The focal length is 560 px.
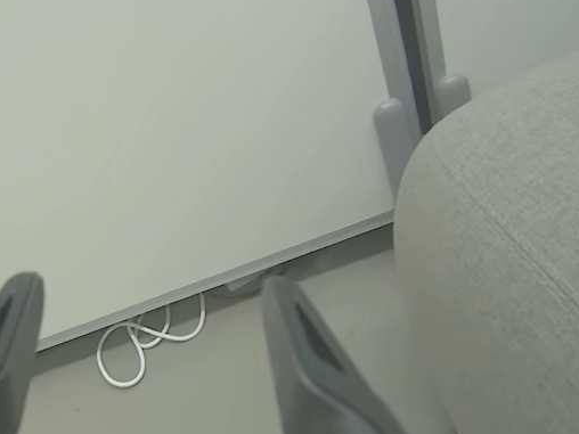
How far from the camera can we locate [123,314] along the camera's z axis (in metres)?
0.841

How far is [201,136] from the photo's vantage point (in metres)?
0.735

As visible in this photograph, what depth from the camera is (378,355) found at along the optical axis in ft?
2.429

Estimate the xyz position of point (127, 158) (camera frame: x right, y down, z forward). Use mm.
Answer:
(-214, -79, 726)

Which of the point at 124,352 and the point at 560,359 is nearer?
the point at 560,359

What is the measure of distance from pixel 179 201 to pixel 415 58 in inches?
13.67

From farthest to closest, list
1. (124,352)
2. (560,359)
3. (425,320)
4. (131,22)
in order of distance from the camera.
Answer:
(124,352) > (131,22) > (425,320) > (560,359)

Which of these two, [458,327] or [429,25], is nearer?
[458,327]

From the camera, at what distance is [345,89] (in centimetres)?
75.2

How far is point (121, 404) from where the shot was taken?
78.0 cm

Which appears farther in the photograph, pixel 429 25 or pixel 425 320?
pixel 429 25

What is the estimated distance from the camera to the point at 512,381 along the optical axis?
322mm

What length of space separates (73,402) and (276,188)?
1.492ft

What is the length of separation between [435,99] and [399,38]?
9.6cm

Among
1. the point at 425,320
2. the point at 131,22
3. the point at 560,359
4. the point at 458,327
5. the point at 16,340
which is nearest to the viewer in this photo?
the point at 16,340

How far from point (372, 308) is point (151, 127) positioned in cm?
39.3

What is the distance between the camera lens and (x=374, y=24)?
72.1 cm

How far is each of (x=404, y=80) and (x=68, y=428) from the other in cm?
67.1

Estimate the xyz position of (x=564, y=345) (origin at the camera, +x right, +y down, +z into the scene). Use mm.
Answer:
(126, 61, 288)

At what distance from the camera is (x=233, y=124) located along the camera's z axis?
0.738 m

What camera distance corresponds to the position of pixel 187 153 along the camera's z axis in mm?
741

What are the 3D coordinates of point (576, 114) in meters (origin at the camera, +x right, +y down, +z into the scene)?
(0.171, -0.062, 0.391)

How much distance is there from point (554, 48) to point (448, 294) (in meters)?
0.514
